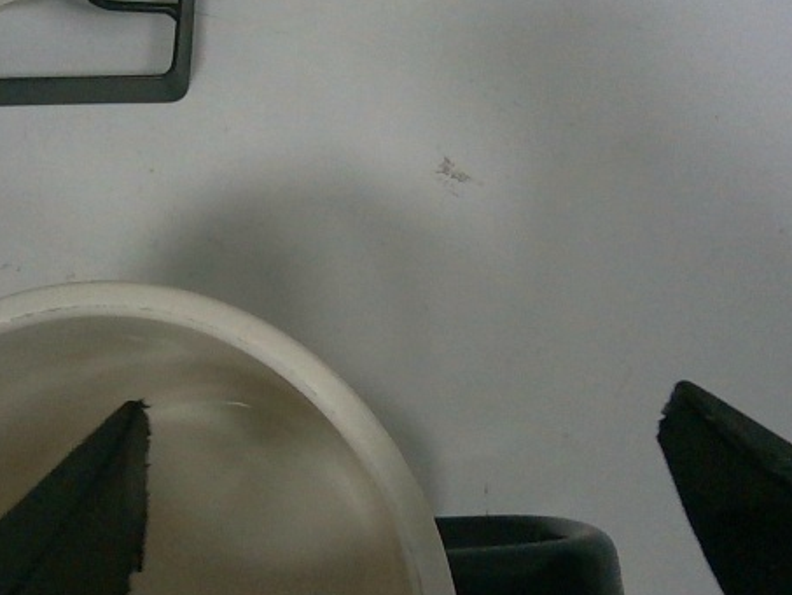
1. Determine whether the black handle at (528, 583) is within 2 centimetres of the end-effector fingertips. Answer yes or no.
no
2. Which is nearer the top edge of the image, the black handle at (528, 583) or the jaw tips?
the jaw tips
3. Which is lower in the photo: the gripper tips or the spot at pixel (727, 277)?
the gripper tips
